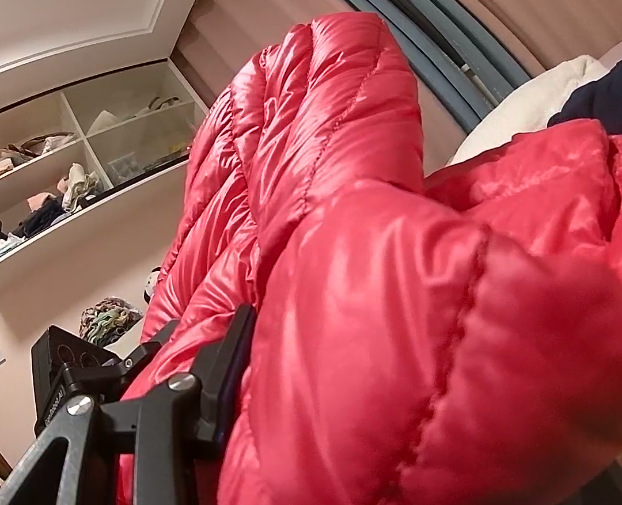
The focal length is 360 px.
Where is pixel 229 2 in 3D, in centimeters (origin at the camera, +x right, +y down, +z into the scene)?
(-47.1, -138.9, 157.9)

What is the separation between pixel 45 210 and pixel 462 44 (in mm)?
1960

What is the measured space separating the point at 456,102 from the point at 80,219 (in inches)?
66.96

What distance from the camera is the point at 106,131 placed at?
1.568m

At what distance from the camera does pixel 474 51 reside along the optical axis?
1.083 m

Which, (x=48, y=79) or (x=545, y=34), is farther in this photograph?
(x=48, y=79)

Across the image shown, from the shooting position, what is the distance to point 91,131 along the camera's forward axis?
4.993 feet

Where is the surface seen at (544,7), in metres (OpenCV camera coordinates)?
(0.834, -0.857, 0.816)

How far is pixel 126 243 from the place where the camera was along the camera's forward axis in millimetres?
1648

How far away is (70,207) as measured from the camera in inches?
53.84

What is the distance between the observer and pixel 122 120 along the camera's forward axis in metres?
1.657

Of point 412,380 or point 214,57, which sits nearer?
point 412,380

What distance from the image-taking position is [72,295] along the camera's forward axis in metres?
1.389

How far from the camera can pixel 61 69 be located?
134.8cm

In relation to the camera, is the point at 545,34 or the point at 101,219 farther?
the point at 101,219

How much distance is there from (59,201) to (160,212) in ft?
1.938

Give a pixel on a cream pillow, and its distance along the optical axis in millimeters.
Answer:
(531, 103), 640 millimeters

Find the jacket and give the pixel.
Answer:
[462, 311]

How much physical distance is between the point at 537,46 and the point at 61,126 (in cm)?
226.1
